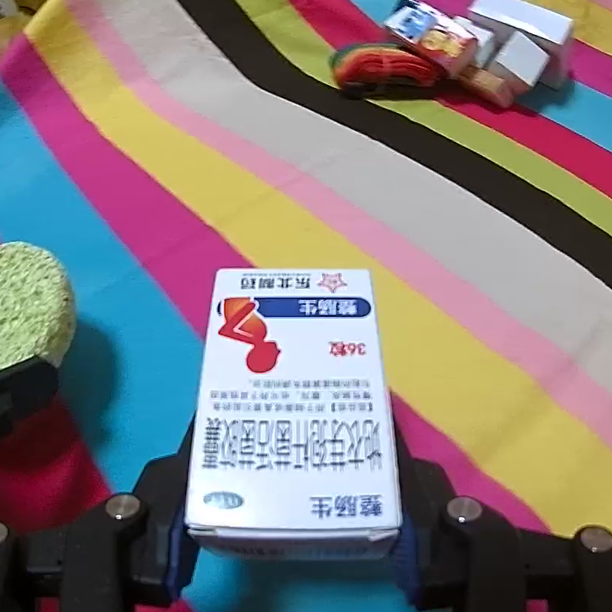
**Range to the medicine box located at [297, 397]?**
about 9.7 cm

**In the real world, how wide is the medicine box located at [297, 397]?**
about 4.2 cm

